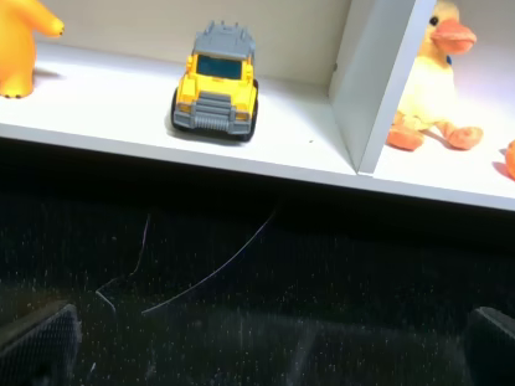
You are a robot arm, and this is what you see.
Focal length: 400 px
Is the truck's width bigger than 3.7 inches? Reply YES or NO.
NO.

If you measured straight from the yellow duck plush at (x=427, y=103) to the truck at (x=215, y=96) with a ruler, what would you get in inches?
About 7.5 inches.

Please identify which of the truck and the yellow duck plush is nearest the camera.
The truck.

